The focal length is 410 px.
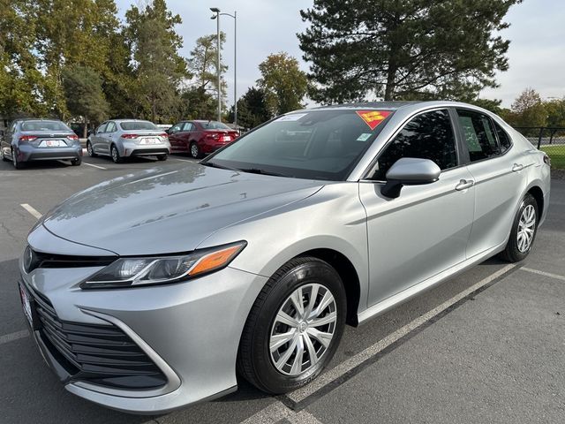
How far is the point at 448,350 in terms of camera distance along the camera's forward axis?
2.63 metres

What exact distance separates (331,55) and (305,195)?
2177 centimetres

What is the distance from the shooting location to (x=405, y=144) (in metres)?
2.80

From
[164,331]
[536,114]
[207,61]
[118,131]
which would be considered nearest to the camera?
[164,331]

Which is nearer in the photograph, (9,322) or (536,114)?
(9,322)

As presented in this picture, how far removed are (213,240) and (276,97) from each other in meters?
59.4

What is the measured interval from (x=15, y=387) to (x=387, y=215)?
7.58 ft

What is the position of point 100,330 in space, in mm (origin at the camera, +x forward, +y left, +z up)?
(1731, 763, -497)

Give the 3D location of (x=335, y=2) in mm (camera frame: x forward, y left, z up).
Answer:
(21000, -2712, 10647)

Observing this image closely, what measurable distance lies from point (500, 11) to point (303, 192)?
2186 centimetres

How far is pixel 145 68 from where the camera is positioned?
42.7 metres

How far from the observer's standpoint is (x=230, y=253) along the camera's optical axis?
1.83 meters

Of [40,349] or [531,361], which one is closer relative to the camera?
[40,349]

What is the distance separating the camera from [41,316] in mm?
2020

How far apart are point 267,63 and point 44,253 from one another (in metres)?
61.2

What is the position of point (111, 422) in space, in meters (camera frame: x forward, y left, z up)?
(2.00, 0.83, -1.02)

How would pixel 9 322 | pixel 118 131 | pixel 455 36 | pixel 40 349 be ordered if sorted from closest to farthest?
1. pixel 40 349
2. pixel 9 322
3. pixel 118 131
4. pixel 455 36

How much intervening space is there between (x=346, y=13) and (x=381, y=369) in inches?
848

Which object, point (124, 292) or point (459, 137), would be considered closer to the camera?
point (124, 292)

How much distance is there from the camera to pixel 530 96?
244 ft

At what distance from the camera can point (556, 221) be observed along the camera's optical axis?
19.6 ft

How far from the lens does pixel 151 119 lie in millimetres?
45125

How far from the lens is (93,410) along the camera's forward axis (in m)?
2.09
